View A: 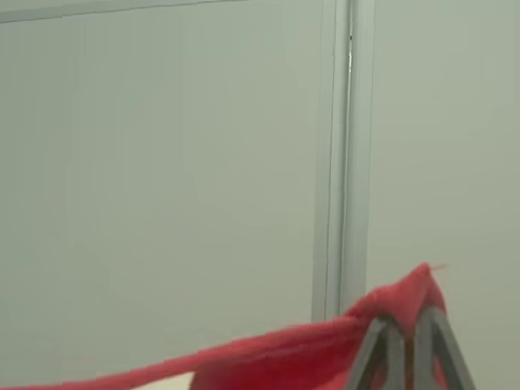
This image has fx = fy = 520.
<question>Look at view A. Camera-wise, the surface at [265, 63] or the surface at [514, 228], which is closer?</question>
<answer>surface at [514, 228]</answer>
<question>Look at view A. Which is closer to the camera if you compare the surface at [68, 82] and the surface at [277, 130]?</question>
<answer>surface at [277, 130]</answer>
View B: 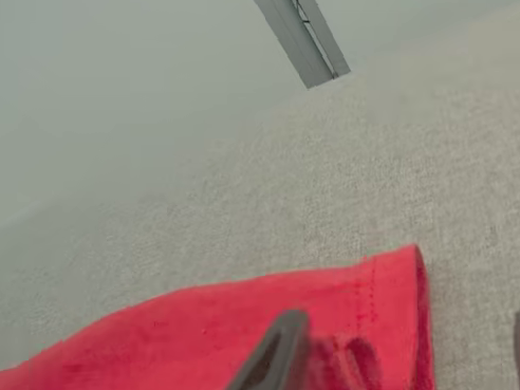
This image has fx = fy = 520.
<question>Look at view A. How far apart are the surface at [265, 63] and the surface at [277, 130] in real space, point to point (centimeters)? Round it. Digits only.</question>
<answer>10</answer>
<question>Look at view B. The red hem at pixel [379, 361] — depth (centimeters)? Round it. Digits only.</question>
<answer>12</answer>
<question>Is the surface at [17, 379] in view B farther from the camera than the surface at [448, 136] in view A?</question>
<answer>nope</answer>
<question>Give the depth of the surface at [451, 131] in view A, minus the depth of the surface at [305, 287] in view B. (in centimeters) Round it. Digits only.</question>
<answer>50</answer>
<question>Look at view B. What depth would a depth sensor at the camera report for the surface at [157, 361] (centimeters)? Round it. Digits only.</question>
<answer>17</answer>
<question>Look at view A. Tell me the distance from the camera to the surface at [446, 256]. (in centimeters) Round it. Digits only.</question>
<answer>62</answer>
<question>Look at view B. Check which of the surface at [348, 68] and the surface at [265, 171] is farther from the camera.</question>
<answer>surface at [348, 68]</answer>
